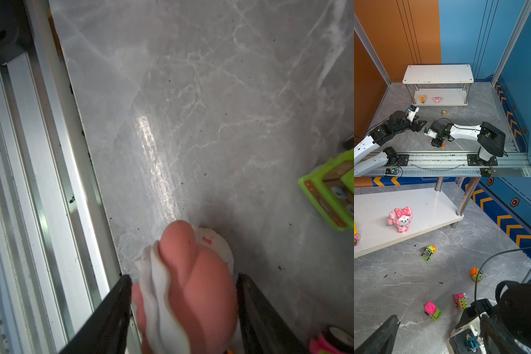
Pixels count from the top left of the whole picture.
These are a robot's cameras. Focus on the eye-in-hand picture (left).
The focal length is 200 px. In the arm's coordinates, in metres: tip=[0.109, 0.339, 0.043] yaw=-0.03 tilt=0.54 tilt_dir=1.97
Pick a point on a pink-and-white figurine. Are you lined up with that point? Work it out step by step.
Pink-and-white figurine: pixel (199, 291)
Where the gripper would land: (182, 285)
Offset right in the picture ≈ 0.011 m
Offset up in the picture ≈ 0.008 m (as if seen from straight overhead; perspective puts the point's pixel below the landing spot)
Picture right, in the arm's axes = (cos(yaw), sin(yaw)) = (cos(-0.03), sin(-0.03)) = (1.000, -0.030)
Picture up, in the arm's axes = (-sin(yaw), cos(yaw)) = (0.030, 1.000)
Move = offset right × picture right + offset up × picture up = 0.011 × (1.000, -0.030) + 0.008 × (0.030, 1.000) = (0.011, 0.008) m
Target = tip + move = (0.109, 0.339) + (0.011, 0.008) = (0.120, 0.347) m
Length of the move = √(0.011² + 0.008²) = 0.014 m
Lined up (within 0.02 m)? 0.014 < 0.02, so yes
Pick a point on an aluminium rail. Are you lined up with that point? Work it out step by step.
Aluminium rail: pixel (30, 183)
Where the gripper would land: (182, 285)
Offset right in the picture ≈ -0.128 m
Offset up in the picture ≈ 0.043 m
Picture right, in the arm's axes = (cos(yaw), sin(yaw)) = (cos(-0.03), sin(-0.03)) = (1.000, -0.030)
Picture up, in the arm's axes = (-sin(yaw), cos(yaw)) = (0.030, 1.000)
Move = offset right × picture right + offset up × picture up = -0.128 × (1.000, -0.030) + 0.043 × (0.030, 1.000) = (-0.127, 0.047) m
Target = tip + move = (0.109, 0.339) + (-0.127, 0.047) = (-0.018, 0.386) m
Length of the move = √((-0.127)² + 0.047²) = 0.135 m
Lined up (within 0.02 m)? 0.135 ≥ 0.02, so no
